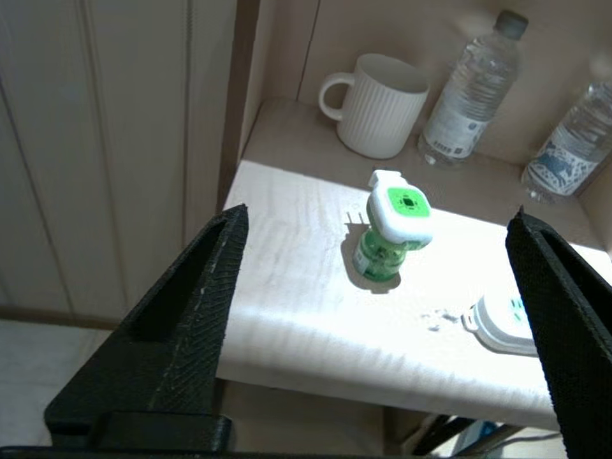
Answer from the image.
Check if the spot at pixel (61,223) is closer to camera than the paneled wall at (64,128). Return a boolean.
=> False
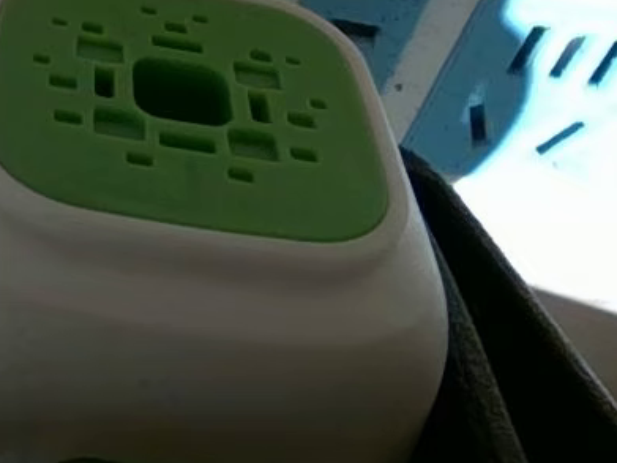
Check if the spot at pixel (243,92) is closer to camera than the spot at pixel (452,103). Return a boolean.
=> True
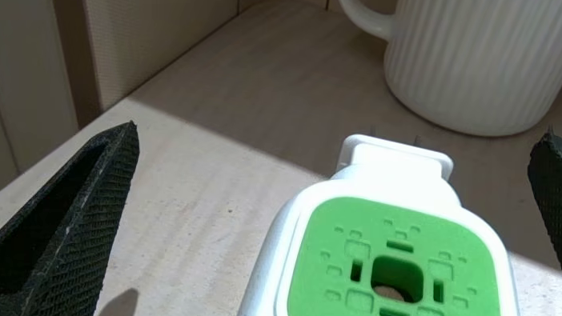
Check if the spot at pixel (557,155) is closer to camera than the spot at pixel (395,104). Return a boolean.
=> True
